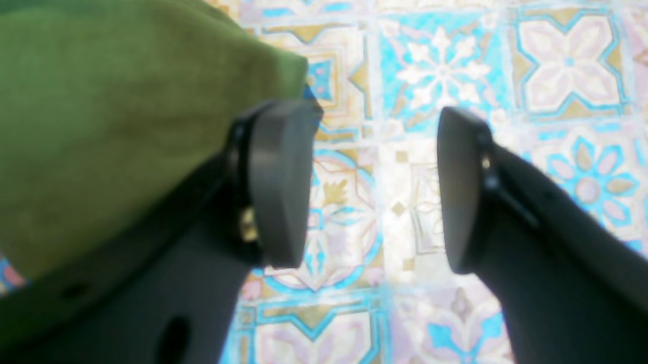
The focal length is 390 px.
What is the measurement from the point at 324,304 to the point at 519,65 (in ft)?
0.659

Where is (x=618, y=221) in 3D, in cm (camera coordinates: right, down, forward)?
(19.0, 2.6, 23.5)

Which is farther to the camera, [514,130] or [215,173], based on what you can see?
[514,130]

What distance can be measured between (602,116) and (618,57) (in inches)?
1.86

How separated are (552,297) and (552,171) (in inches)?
8.17

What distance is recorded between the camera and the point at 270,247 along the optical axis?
9.7 cm

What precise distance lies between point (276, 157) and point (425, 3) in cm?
22.2

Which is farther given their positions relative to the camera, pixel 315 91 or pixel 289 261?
pixel 315 91

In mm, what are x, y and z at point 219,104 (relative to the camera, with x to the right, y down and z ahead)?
(-55, -42, 216)

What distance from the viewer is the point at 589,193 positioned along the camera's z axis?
9.37 inches

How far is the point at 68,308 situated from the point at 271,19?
0.238 metres

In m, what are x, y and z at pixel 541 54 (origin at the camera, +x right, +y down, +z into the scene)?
(0.150, -0.088, 0.251)

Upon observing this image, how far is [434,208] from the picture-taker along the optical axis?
240 millimetres

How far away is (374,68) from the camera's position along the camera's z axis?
253 millimetres

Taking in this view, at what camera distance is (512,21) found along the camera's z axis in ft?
0.836

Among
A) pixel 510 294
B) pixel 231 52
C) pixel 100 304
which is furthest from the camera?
pixel 231 52

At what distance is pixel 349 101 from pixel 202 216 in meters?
0.186

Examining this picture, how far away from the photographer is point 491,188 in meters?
0.081

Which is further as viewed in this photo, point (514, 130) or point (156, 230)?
point (514, 130)

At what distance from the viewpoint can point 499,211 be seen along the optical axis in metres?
0.080

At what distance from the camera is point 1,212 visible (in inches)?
8.59

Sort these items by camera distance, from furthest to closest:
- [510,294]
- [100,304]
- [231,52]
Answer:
[231,52]
[510,294]
[100,304]

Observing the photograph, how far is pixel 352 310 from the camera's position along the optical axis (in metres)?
0.234
